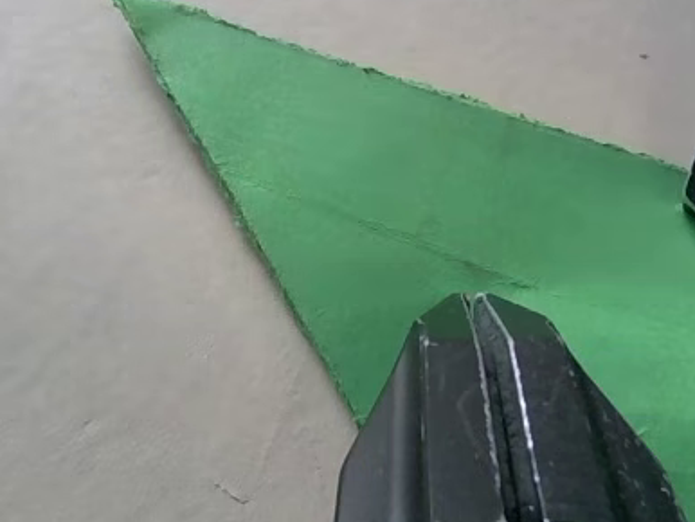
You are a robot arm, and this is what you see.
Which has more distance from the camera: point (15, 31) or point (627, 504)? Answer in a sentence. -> Point (15, 31) sits farther back.
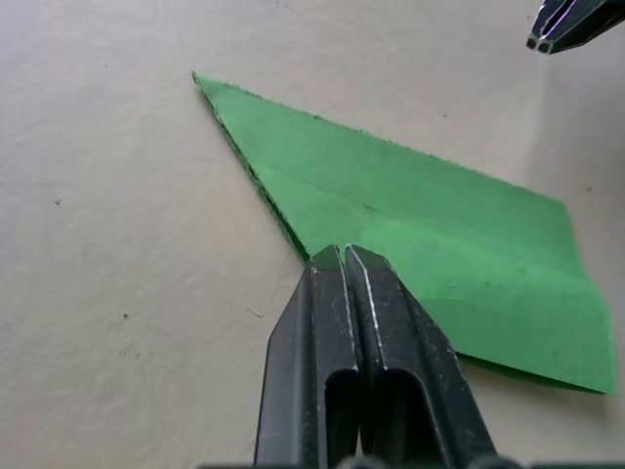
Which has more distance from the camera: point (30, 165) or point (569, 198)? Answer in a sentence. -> Point (569, 198) sits farther back.
